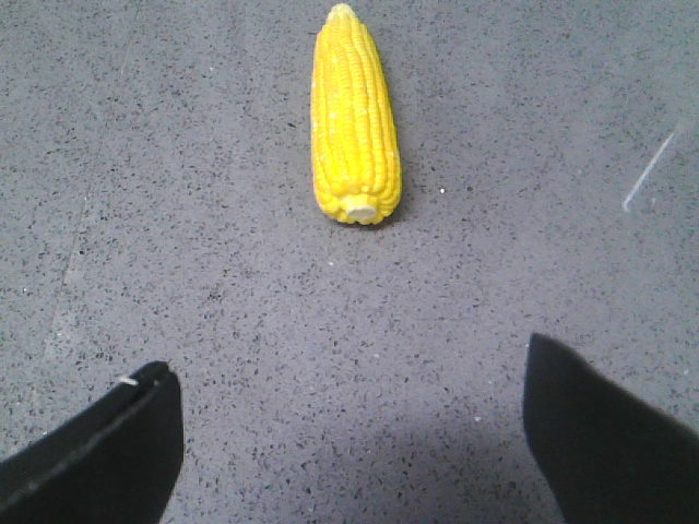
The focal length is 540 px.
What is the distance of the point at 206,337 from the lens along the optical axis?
0.938ft

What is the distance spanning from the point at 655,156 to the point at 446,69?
6.10 inches

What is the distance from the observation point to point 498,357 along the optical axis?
0.284 metres

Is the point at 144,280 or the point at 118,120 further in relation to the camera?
the point at 118,120

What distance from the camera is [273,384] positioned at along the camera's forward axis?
0.273m

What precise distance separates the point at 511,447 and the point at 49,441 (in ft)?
0.745

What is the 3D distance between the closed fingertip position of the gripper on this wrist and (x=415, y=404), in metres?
0.163

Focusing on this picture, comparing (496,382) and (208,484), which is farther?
(496,382)

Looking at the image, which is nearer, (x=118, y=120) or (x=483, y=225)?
(x=483, y=225)

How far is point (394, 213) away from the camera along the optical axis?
1.085 ft

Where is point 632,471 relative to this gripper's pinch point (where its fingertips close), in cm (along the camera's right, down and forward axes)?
(3.9, 0.0, -3.8)

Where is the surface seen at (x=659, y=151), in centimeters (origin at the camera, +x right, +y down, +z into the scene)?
(20.9, -6.5, 36.2)

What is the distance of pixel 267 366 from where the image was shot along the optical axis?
0.278 metres

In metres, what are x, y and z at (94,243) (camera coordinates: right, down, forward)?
(-0.146, -0.003, 0.314)

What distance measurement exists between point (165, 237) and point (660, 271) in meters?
0.288

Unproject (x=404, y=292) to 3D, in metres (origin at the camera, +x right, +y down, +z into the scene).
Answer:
(0.033, 0.024, 0.303)

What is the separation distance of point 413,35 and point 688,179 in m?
0.219

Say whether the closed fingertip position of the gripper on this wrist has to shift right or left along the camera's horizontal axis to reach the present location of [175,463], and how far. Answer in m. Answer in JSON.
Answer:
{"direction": "left", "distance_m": 0.038}

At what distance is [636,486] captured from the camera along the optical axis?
7.8 cm

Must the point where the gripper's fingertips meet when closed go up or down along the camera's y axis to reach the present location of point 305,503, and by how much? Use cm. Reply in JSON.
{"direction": "down", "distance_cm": 8.4}

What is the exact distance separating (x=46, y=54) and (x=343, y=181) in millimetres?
265

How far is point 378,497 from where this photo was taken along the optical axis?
0.248 metres

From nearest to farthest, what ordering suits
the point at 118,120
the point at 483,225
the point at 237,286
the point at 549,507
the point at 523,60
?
the point at 549,507 < the point at 237,286 < the point at 483,225 < the point at 118,120 < the point at 523,60

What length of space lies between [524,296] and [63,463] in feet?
0.874

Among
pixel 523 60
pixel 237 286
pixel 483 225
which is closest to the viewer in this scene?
pixel 237 286

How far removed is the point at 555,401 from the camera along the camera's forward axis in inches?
4.06

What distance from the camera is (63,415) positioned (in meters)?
0.264
